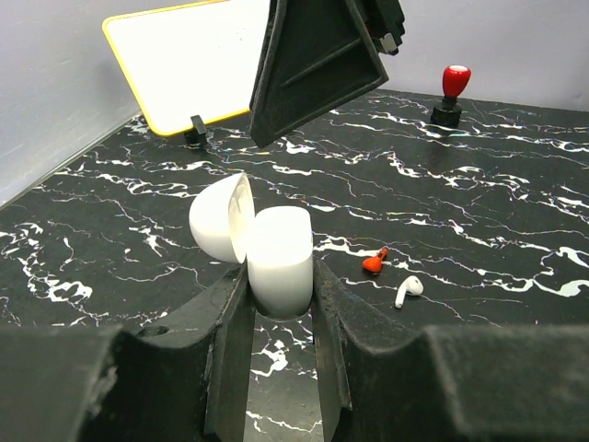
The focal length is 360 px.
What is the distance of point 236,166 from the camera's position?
0.471 meters

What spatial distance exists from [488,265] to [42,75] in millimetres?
584

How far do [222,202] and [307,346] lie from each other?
0.197 m

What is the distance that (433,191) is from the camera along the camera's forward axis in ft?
1.351

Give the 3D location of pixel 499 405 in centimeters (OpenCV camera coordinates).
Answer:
(1.8, 1.5, 3.0)

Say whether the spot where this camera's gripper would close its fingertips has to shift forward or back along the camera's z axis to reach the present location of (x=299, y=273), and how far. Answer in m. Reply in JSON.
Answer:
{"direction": "back", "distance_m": 0.045}

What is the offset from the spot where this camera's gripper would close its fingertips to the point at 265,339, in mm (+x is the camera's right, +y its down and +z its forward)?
(-16, 72, 135)

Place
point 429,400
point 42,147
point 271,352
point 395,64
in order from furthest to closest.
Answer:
point 395,64, point 42,147, point 271,352, point 429,400

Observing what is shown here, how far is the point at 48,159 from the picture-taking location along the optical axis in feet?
1.644

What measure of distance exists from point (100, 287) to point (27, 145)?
0.927 feet

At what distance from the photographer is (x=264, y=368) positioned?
0.266 metres

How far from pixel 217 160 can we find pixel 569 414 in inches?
18.86

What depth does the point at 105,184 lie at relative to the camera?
454 mm

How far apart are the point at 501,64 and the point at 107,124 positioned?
25.43 inches

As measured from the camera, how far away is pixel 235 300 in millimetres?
102

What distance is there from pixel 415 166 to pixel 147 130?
39.9 centimetres

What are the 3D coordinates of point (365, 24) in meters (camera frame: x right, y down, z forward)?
(0.041, -0.104, 0.187)

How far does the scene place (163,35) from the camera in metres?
0.535

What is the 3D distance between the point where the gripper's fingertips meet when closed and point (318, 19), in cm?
12.4

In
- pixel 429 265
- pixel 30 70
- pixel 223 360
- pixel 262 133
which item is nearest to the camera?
pixel 223 360

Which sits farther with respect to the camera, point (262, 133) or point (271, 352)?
point (271, 352)

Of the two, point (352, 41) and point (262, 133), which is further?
point (262, 133)

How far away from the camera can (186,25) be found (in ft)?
1.811

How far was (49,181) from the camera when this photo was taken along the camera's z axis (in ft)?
1.528

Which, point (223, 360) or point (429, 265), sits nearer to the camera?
point (223, 360)

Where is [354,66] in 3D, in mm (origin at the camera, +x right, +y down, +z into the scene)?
(35, -82, 188)

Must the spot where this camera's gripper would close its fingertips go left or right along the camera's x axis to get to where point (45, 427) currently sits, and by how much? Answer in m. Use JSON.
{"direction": "left", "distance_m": 0.019}
